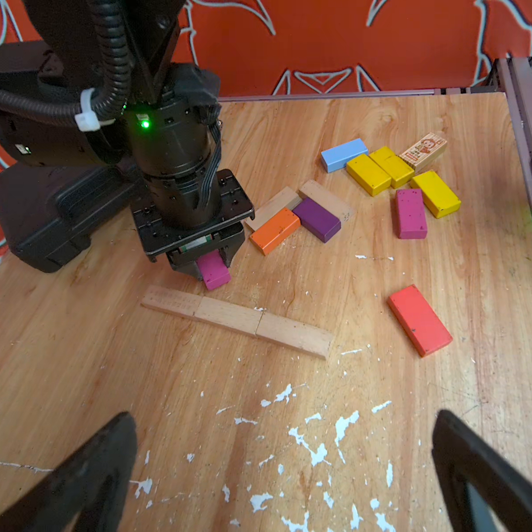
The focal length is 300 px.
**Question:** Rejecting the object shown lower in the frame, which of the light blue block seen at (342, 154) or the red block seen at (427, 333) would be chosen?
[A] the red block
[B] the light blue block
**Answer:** [B] the light blue block

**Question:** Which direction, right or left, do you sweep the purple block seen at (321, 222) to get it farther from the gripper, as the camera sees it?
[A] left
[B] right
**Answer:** [B] right

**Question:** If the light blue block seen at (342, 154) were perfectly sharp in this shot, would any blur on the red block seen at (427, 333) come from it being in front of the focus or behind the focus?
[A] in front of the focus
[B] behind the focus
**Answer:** [A] in front of the focus

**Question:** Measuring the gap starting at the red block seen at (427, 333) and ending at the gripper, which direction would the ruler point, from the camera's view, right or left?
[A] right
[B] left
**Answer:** [B] left

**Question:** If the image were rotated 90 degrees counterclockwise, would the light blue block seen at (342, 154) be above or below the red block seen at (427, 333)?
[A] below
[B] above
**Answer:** [A] below

